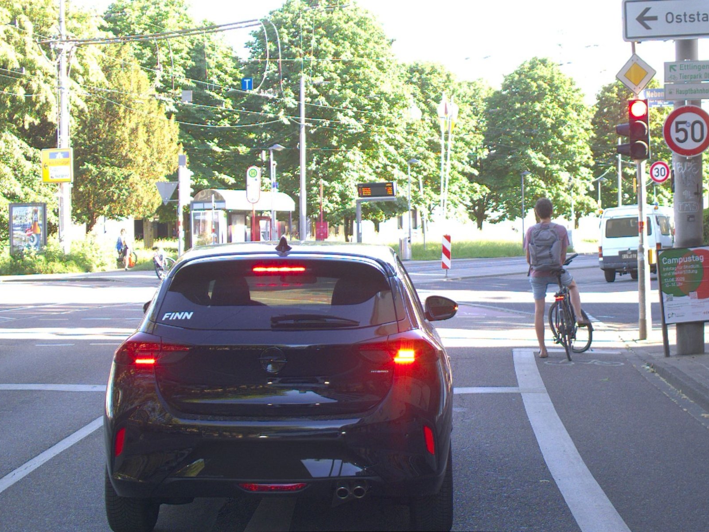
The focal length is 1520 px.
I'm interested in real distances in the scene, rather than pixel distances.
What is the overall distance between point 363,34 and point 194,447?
68808 millimetres

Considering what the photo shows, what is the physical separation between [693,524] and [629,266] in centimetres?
3715

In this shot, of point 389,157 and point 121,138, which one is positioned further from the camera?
point 389,157

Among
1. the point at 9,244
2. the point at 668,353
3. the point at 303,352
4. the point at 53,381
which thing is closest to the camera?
the point at 303,352

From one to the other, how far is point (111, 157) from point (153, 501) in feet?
190

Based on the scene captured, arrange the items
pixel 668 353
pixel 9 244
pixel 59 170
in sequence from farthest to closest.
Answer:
1. pixel 9 244
2. pixel 59 170
3. pixel 668 353

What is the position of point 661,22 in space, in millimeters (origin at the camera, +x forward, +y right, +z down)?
(17375, 3530, -2779)

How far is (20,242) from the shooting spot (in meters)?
62.2

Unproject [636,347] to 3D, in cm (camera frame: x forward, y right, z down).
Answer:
(1974, 367, 106)

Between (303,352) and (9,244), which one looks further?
(9,244)

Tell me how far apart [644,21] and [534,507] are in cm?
1016

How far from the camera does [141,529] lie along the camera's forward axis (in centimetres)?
732

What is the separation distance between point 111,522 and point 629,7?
1185 centimetres

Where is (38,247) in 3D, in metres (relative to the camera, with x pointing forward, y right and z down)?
(56.44, -11.70, -0.69)

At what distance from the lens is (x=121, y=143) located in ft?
207

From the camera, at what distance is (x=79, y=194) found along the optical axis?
55.9m

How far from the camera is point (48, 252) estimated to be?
183 feet

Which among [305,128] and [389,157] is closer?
[305,128]

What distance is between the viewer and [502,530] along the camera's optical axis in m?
7.75

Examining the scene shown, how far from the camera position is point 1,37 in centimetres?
5770

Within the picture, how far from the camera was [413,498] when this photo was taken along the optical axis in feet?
22.7

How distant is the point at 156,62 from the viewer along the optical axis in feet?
242

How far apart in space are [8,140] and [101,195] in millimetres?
5355
